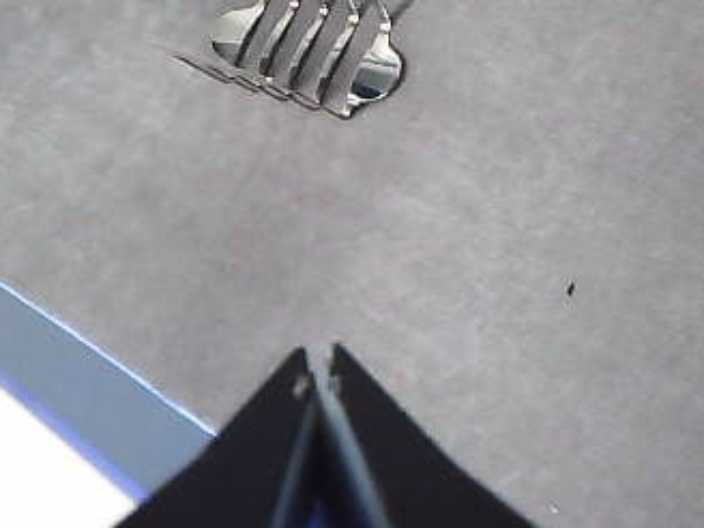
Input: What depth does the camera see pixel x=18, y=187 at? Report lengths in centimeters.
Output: 54.4 centimetres
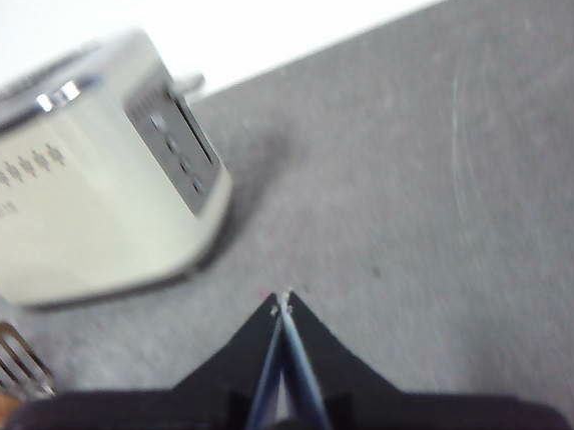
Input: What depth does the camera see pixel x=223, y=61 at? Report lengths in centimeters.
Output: 78.2 centimetres
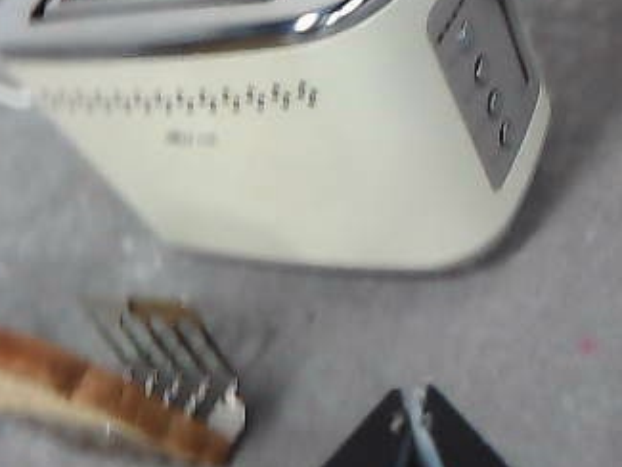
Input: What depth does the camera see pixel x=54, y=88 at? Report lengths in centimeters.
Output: 44.8 centimetres
